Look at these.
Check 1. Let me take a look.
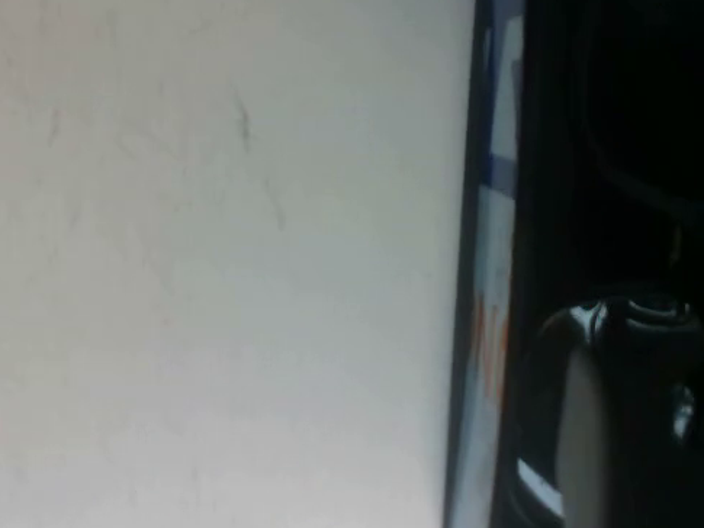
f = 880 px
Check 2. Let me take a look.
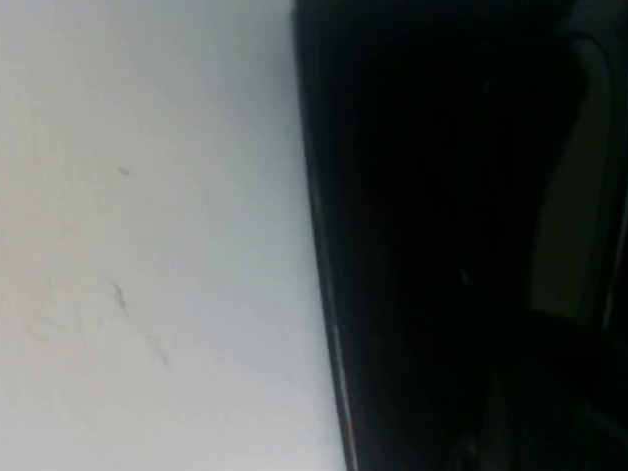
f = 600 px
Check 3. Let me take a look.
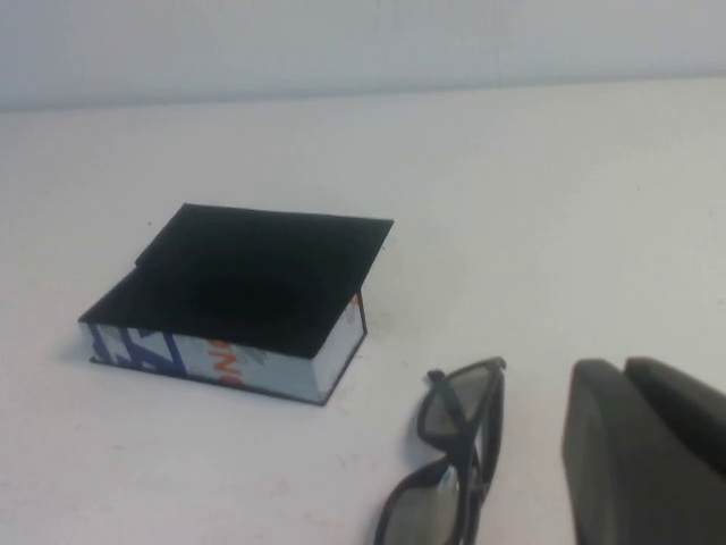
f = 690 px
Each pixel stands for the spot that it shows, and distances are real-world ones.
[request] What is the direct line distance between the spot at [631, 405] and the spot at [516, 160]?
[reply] Looks like 52.8 cm.
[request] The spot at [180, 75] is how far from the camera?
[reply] That's 78.4 cm.
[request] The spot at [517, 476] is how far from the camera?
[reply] Maybe 33.9 cm.
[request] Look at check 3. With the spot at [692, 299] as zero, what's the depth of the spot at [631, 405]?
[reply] My estimate is -33.0 cm.
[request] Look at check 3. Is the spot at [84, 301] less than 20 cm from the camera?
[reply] no
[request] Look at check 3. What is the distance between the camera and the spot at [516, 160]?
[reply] Roughly 59.9 cm.
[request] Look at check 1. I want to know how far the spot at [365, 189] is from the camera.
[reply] Depth: 20.2 cm.
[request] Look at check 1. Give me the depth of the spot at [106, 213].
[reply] It's 20.1 cm away.
